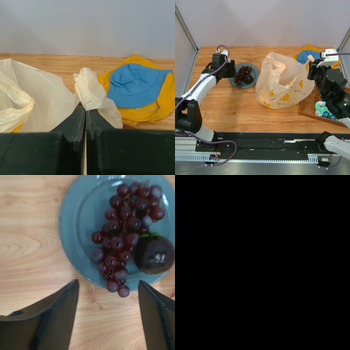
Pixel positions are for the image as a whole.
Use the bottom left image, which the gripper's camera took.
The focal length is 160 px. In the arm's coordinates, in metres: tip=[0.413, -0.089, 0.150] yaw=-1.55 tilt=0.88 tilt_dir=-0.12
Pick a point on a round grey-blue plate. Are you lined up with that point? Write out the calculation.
Round grey-blue plate: pixel (75, 215)
Going straight down, the gripper lands at: (96, 274)
Gap right in the image ≈ -0.036 m
Gap up in the image ≈ 0.097 m
Image right, in the arm's axes = (cos(yaw), sin(yaw)) = (cos(-1.55), sin(-1.55)) = (0.021, -1.000)
Image up, in the arm's axes = (-sin(yaw), cos(yaw)) = (1.000, 0.021)
Move = gap right × image right + gap up × image up = -0.036 × (0.021, -1.000) + 0.097 × (1.000, 0.021) = (0.096, 0.038) m
Target = tip + move = (0.413, -0.089) + (0.096, 0.038) = (0.509, -0.051) m
Length of the move = √(0.096² + 0.038²) = 0.103 m
Lined up (within 0.02 m)? 0.103 ≥ 0.02, so no
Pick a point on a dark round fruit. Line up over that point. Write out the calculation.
Dark round fruit: pixel (154, 254)
Going straight down, the gripper lands at: (96, 274)
Gap right in the image ≈ 0.080 m
Gap up in the image ≈ 0.032 m
Image right, in the arm's axes = (cos(yaw), sin(yaw)) = (cos(-1.55), sin(-1.55)) = (0.021, -1.000)
Image up, in the arm's axes = (-sin(yaw), cos(yaw)) = (1.000, 0.021)
Move = gap right × image right + gap up × image up = 0.080 × (0.021, -1.000) + 0.032 × (1.000, 0.021) = (0.034, -0.079) m
Target = tip + move = (0.413, -0.089) + (0.034, -0.079) = (0.447, -0.168) m
Length of the move = √(0.034² + (-0.079)²) = 0.086 m
Already lined up (within 0.02 m)? 0.086 ≥ 0.02, so no
